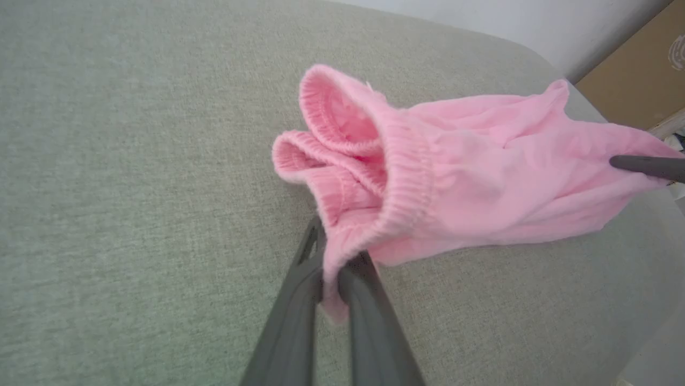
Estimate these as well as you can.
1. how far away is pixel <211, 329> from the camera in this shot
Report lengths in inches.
4.5
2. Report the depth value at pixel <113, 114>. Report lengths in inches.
5.5
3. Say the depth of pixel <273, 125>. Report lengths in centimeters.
16.8
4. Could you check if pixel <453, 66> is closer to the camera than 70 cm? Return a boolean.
True
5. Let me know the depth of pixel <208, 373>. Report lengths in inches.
4.3
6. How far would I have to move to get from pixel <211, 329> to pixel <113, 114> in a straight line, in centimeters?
12.6
